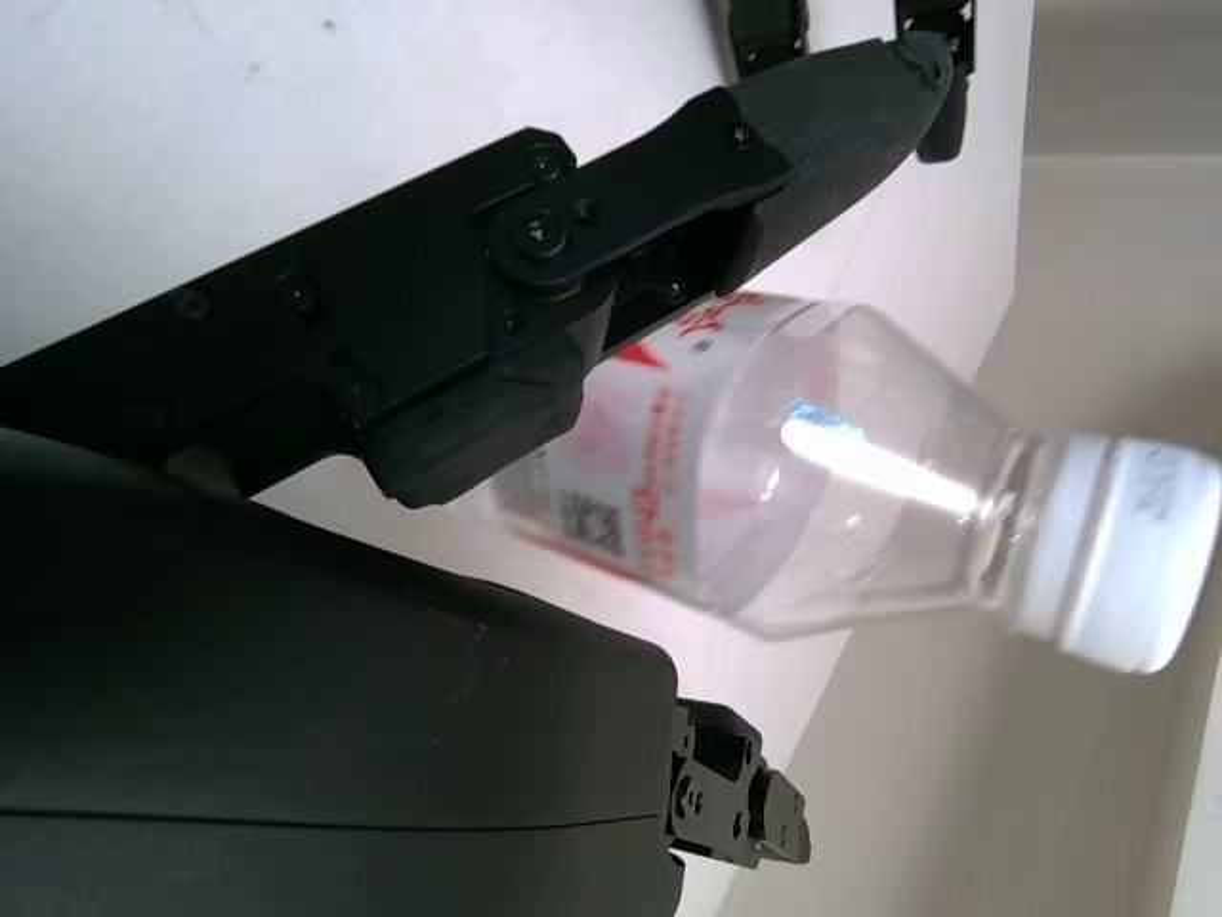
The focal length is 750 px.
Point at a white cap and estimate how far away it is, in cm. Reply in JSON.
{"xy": [1127, 535], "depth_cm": 9.6}
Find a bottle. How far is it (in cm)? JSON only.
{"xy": [774, 463], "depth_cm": 11.1}
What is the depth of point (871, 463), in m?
0.113
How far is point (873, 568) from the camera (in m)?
0.117
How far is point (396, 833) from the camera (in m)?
0.062
